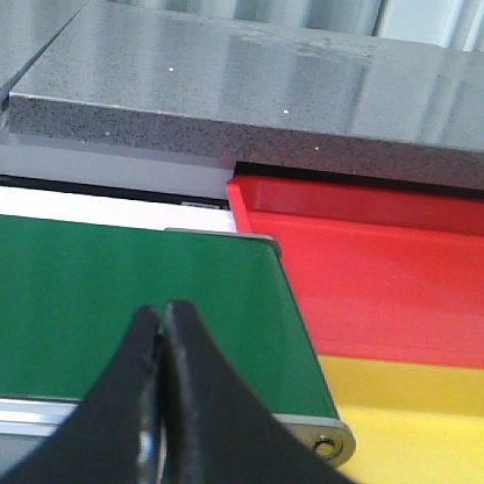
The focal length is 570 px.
the yellow tray at (426, 422) side relative to gripper (left/right)	Right.
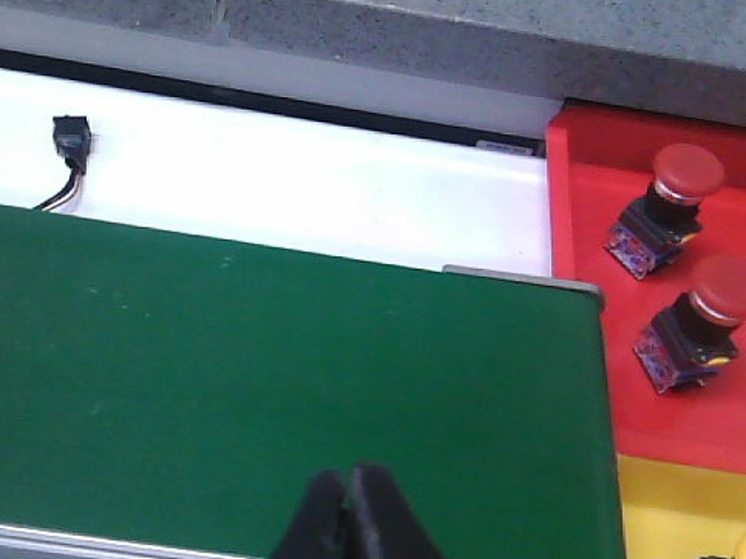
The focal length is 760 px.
the red button at (688, 169) side relative to gripper (left/right)	Right.
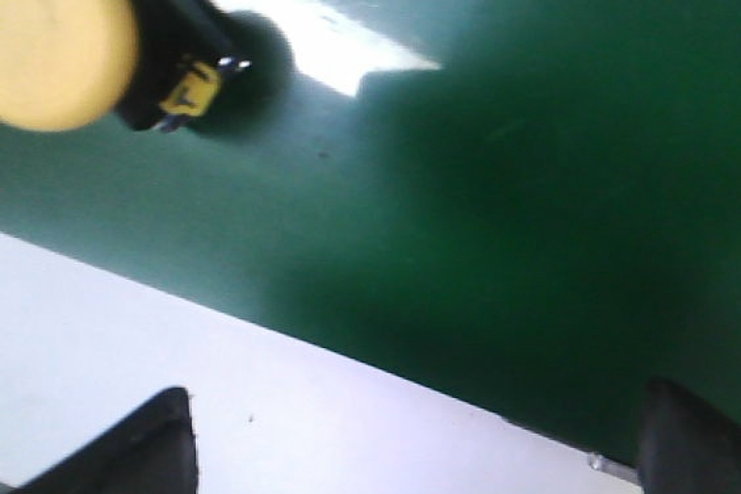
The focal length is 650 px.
the yellow button at (68, 29) side relative to gripper (left/right)	Left.
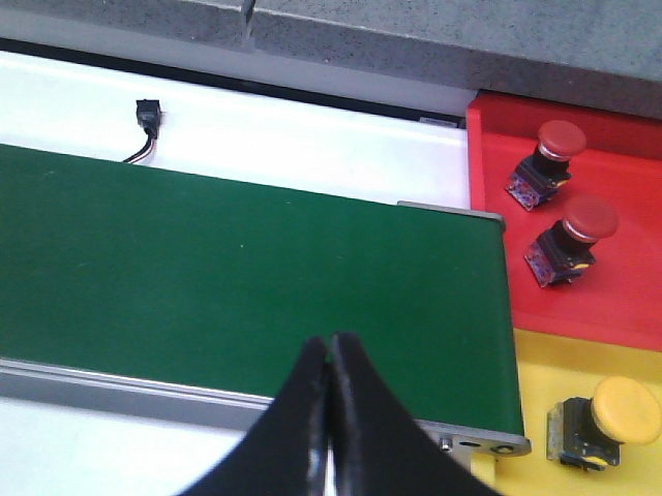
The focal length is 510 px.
the yellow button at (626, 410) side relative to gripper (left/right)	Right.
